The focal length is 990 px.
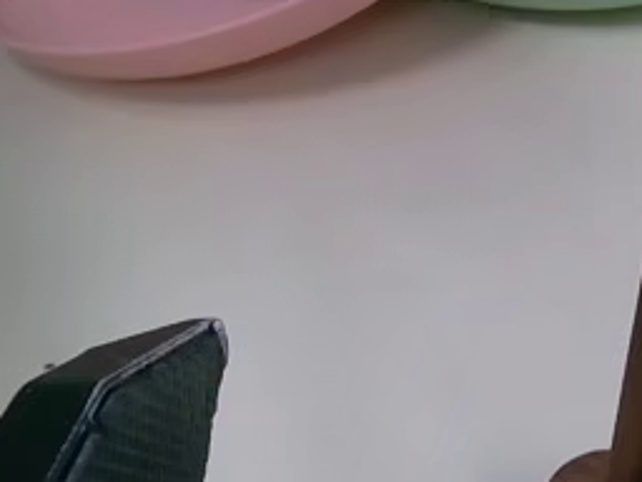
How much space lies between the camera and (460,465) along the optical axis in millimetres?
199

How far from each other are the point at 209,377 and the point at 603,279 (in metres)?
0.162

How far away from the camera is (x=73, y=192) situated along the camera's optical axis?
279 mm

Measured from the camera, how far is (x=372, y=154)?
284 millimetres

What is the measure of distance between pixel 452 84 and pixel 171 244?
0.106 meters

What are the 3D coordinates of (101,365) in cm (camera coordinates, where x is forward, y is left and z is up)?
(8.3, 1.7, -1.0)

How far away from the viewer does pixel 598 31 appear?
1.084ft

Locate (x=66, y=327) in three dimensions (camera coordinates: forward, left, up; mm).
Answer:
(239, 57, -20)

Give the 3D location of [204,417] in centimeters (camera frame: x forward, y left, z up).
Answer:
(9.5, 1.0, -1.7)

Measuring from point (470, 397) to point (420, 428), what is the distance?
0.53 inches

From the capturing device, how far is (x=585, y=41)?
0.326m

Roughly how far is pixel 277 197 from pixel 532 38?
116 mm

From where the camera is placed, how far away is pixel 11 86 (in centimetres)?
32.4

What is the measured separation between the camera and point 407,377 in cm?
21.8

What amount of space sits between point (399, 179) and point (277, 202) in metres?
0.034

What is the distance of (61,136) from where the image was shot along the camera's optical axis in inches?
11.83

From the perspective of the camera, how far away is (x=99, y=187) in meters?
0.281
